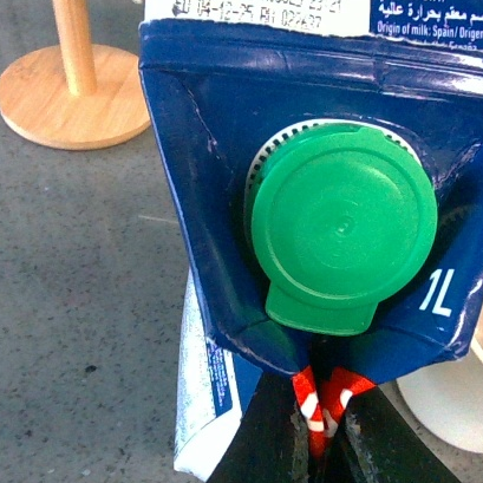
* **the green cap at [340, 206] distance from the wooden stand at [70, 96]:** 13.8in
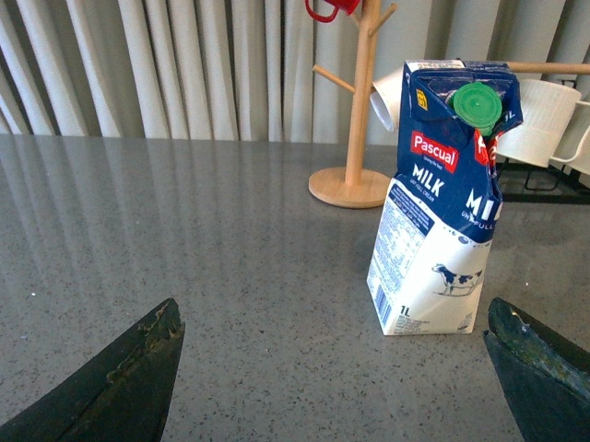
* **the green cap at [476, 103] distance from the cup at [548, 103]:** 12.2in
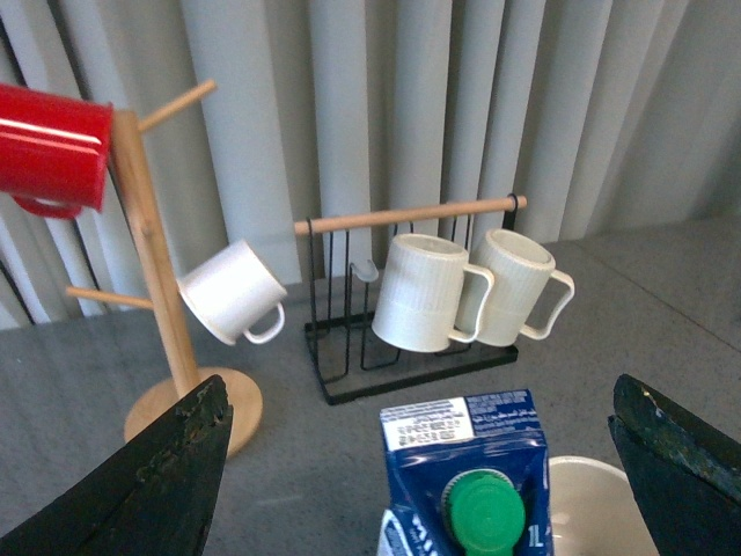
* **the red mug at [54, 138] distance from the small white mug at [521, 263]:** 14.5in
